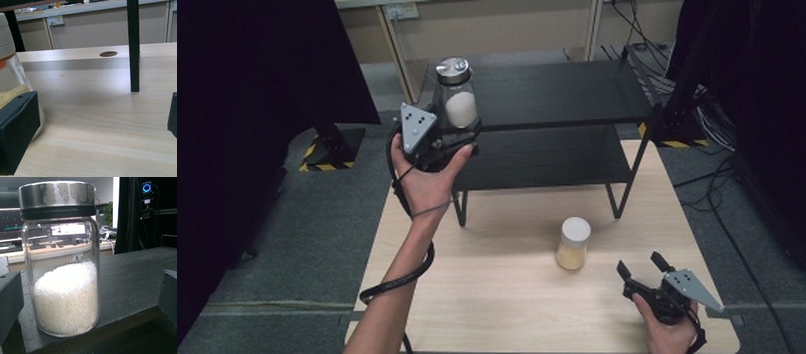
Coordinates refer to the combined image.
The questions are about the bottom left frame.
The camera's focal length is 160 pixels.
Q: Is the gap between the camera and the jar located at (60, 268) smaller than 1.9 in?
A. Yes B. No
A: B. No
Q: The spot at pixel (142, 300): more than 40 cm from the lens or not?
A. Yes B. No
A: B. No
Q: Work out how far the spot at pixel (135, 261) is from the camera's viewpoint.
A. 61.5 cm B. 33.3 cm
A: B. 33.3 cm
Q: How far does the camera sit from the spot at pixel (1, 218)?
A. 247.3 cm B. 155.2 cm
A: B. 155.2 cm
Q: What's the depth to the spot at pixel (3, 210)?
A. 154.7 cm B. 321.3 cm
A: A. 154.7 cm
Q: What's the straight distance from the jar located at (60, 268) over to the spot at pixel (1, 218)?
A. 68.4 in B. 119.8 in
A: A. 68.4 in
